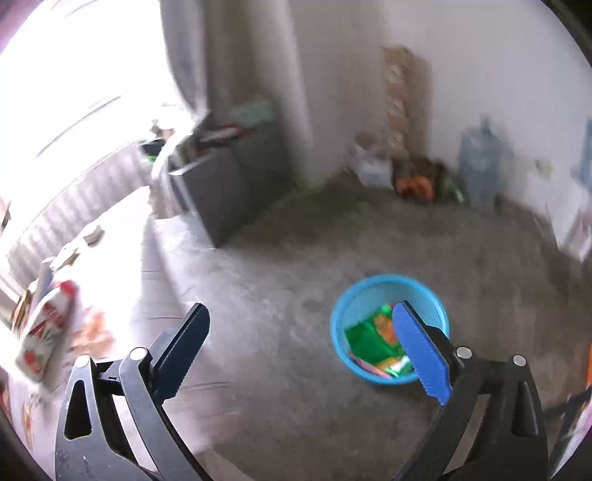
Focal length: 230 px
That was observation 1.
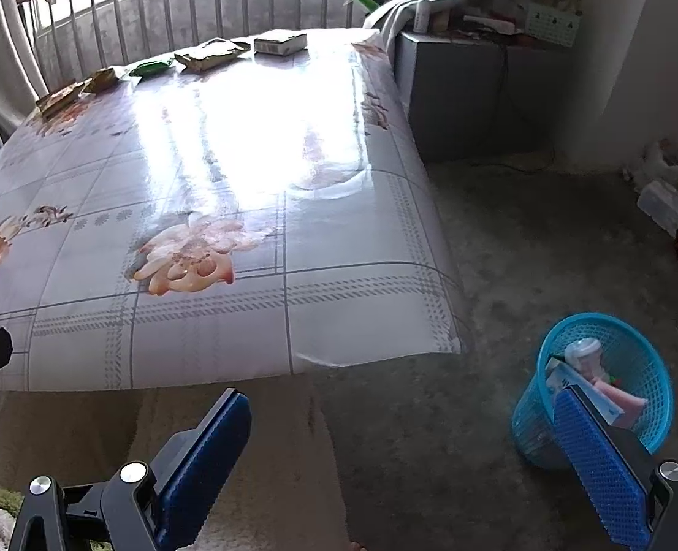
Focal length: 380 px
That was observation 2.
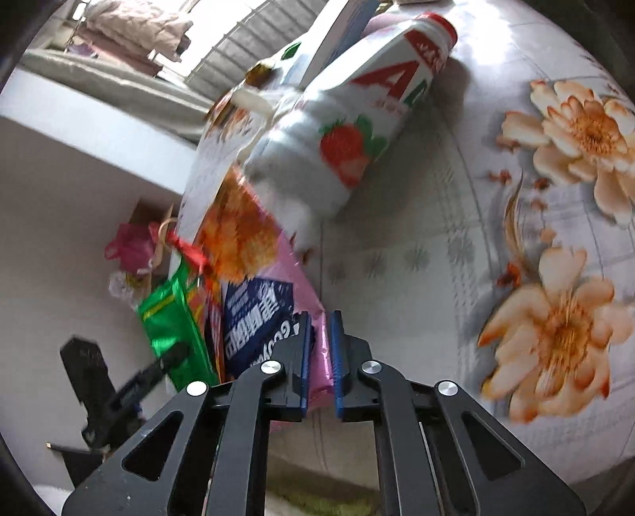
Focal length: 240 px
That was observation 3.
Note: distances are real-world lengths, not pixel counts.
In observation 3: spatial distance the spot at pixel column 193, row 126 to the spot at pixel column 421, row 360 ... 1503 mm.
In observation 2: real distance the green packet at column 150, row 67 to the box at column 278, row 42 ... 230 mm.
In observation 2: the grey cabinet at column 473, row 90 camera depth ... 926 mm.
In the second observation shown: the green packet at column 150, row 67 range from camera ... 511 mm.
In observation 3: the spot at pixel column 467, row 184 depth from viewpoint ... 119 mm.
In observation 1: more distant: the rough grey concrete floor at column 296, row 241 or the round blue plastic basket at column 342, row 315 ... The rough grey concrete floor.
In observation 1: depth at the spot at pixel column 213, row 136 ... 925 mm.
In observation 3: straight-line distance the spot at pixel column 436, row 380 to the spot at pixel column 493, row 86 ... 205 mm.
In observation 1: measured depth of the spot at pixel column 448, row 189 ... 1052 mm.
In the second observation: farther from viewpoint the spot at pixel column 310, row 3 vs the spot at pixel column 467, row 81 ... The spot at pixel column 310, row 3.
